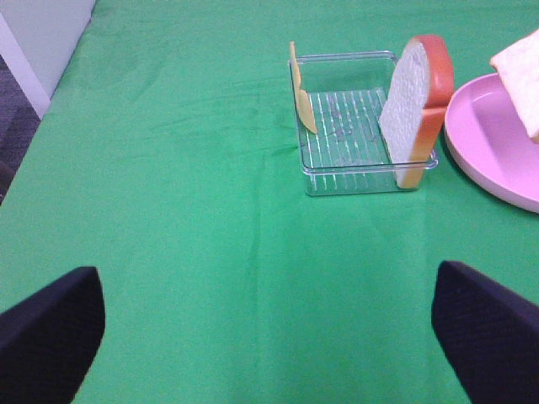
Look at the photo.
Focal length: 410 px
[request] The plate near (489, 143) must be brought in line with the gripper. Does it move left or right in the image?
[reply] left
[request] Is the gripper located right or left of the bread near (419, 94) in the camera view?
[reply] left
